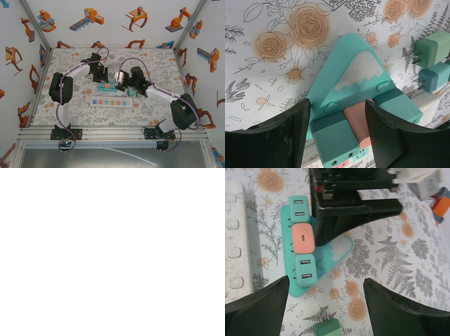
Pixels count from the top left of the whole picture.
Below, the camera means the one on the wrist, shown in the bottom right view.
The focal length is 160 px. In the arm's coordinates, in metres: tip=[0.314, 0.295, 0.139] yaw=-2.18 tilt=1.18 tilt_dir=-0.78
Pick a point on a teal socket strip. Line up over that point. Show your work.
Teal socket strip: at (340, 253)
Spot straight below the gripper: (309, 286)
Offset right in the picture ~ 0.057 m
Offset up in the picture ~ 0.060 m
Picture right, in the arm's axes = (cos(yaw), sin(yaw)) = (cos(-2.18), sin(-2.18)) = (-0.572, -0.820)
Picture up, in the arm's axes = (-sin(yaw), cos(yaw)) = (0.820, -0.572)
Move = offset right * picture right + offset up * picture up = 0.057 * (-0.572, -0.820) + 0.060 * (0.820, -0.572) = (0.017, -0.081) m
Target = tip + move = (0.314, 0.295) + (0.017, -0.081) = (0.331, 0.214) m
Length of the move = sqrt(0.017**2 + (-0.081)**2) = 0.083 m
Lined up before the move (within 0.02 m)? 0.083 >= 0.02, so no
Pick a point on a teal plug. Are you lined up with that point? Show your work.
Teal plug: at (299, 207)
Spot straight below the gripper: (309, 286)
Offset right in the picture ~ -0.022 m
Offset up in the picture ~ 0.104 m
Picture right, in the arm's axes = (cos(yaw), sin(yaw)) = (cos(-2.18), sin(-2.18)) = (-0.572, -0.820)
Picture up, in the arm's axes = (-sin(yaw), cos(yaw)) = (0.820, -0.572)
Move = offset right * picture right + offset up * picture up = -0.022 * (-0.572, -0.820) + 0.104 * (0.820, -0.572) = (0.098, -0.041) m
Target = tip + move = (0.314, 0.295) + (0.098, -0.041) = (0.412, 0.254) m
Length of the move = sqrt(0.098**2 + (-0.041)**2) = 0.106 m
Lined up (within 0.02 m)? 0.106 >= 0.02, so no
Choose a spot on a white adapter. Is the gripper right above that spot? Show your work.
White adapter: at (422, 182)
Spot straight below the gripper: (309, 286)
Offset right in the picture ~ 0.110 m
Offset up in the picture ~ 0.123 m
Picture right, in the arm's axes = (cos(yaw), sin(yaw)) = (cos(-2.18), sin(-2.18)) = (-0.572, -0.820)
Picture up, in the arm's axes = (-sin(yaw), cos(yaw)) = (0.820, -0.572)
Move = offset right * picture right + offset up * picture up = 0.110 * (-0.572, -0.820) + 0.123 * (0.820, -0.572) = (0.038, -0.161) m
Target = tip + move = (0.314, 0.295) + (0.038, -0.161) = (0.352, 0.134) m
Length of the move = sqrt(0.038**2 + (-0.161)**2) = 0.165 m
Lined up (within 0.02 m)? 0.165 >= 0.02, so no
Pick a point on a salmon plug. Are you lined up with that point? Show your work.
Salmon plug: at (303, 238)
Spot straight below the gripper: (309, 286)
Offset right in the picture ~ -0.013 m
Offset up in the picture ~ 0.060 m
Picture right, in the arm's axes = (cos(yaw), sin(yaw)) = (cos(-2.18), sin(-2.18)) = (-0.572, -0.820)
Picture up, in the arm's axes = (-sin(yaw), cos(yaw)) = (0.820, -0.572)
Move = offset right * picture right + offset up * picture up = -0.013 * (-0.572, -0.820) + 0.060 * (0.820, -0.572) = (0.057, -0.024) m
Target = tip + move = (0.314, 0.295) + (0.057, -0.024) = (0.371, 0.271) m
Length of the move = sqrt(0.057**2 + (-0.024)**2) = 0.062 m
Lined up (within 0.02 m)? 0.062 >= 0.02, so no
